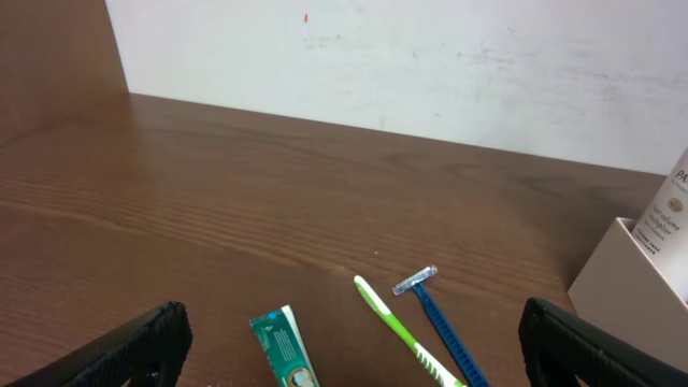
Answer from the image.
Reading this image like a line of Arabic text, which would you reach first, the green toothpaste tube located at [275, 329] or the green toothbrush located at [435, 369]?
The green toothbrush
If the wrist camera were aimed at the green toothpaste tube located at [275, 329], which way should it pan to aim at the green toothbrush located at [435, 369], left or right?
Right
